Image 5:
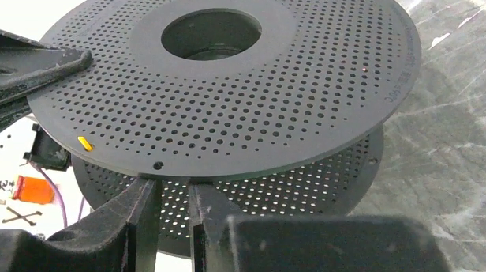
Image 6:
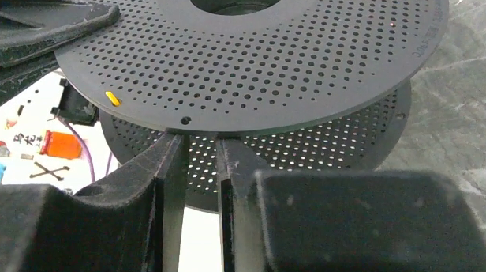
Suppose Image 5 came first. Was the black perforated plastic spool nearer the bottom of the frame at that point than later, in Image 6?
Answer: Yes.
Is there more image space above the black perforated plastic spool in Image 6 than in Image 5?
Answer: No.
